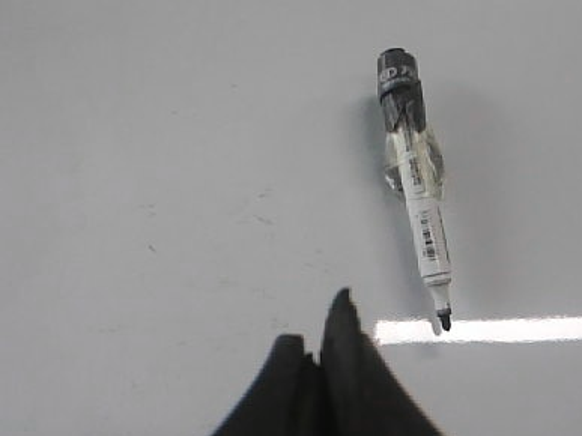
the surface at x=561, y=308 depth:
35 cm.
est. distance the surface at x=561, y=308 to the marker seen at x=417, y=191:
9 cm.
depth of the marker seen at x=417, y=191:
34 cm.
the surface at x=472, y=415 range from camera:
34 cm.
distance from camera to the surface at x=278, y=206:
37 cm.
